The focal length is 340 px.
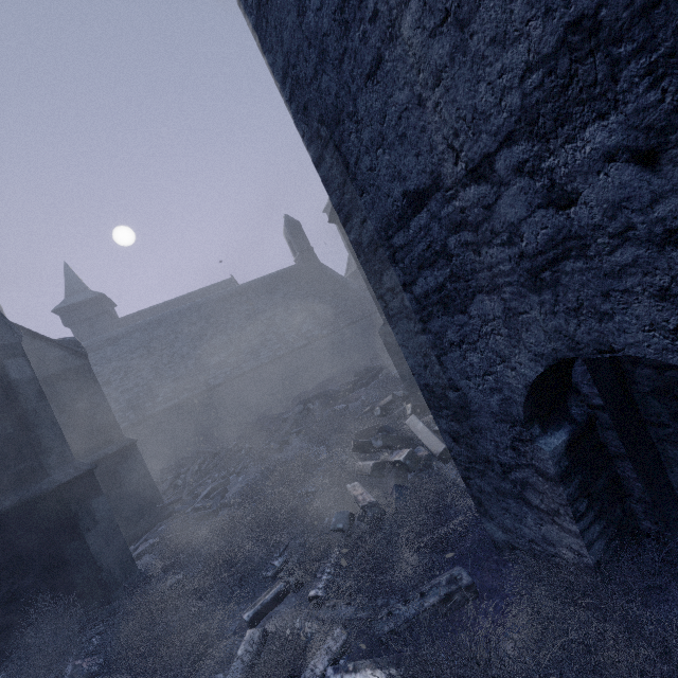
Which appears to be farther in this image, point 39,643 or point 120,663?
point 39,643

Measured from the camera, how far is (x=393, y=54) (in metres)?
1.96

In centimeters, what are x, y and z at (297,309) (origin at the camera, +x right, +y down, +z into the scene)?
(-282, -196, 2281)

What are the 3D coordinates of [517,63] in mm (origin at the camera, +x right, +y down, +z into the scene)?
(762, -1177, 1446)

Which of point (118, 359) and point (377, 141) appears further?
point (118, 359)

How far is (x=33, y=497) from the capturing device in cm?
501

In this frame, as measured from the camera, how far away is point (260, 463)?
9.77 m

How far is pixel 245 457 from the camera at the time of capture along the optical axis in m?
11.4

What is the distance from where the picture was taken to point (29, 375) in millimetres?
5547

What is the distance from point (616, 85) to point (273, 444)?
11.1 m

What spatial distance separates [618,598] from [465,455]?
1.26 m

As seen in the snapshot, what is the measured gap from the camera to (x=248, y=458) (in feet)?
33.6

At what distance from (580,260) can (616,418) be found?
4.73ft

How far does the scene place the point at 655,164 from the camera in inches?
47.6

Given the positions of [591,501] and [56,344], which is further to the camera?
[56,344]

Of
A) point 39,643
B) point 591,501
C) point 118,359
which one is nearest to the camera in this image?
point 591,501

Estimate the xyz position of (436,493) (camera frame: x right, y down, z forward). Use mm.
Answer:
(1215, 1911, 4203)

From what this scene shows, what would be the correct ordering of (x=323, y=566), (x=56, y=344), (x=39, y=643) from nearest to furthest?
(x=323, y=566), (x=39, y=643), (x=56, y=344)

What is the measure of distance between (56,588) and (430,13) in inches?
314

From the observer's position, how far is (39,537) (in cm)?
512

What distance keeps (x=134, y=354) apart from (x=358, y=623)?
22025 millimetres

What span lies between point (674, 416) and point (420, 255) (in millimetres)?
1940

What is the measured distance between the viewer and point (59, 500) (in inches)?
200
